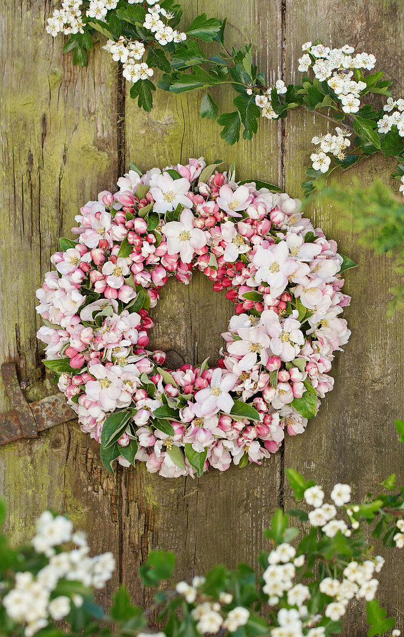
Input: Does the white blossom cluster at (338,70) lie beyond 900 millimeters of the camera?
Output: no
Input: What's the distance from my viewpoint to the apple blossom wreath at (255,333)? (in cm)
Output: approx. 52.4 centimeters
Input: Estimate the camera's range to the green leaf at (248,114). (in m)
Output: approx. 0.531 meters
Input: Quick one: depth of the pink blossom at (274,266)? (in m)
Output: approx. 0.517 meters
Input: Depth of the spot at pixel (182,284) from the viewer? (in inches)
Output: approx. 23.3 inches
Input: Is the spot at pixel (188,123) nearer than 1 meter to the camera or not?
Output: yes
